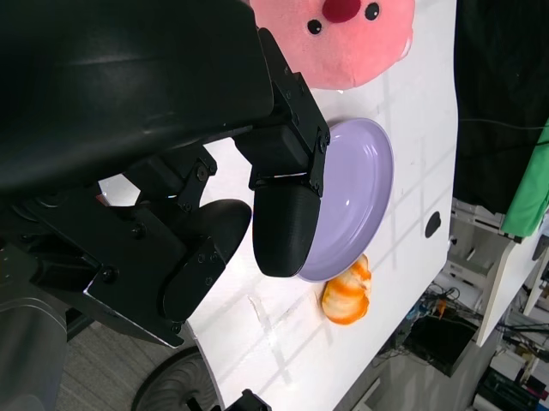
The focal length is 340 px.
Which is closer: the point at (x=327, y=382), the point at (x=256, y=53)? The point at (x=256, y=53), it seems.
Where in the image do you see the doll, and how far from the camera (in cm)? (x=343, y=38), 23.0 centimeters
Checking: how far is the plate from my camera right now? 45.9 centimeters.
What distance is the point at (x=57, y=184) from the camera at? Roughly 6.3 centimeters.
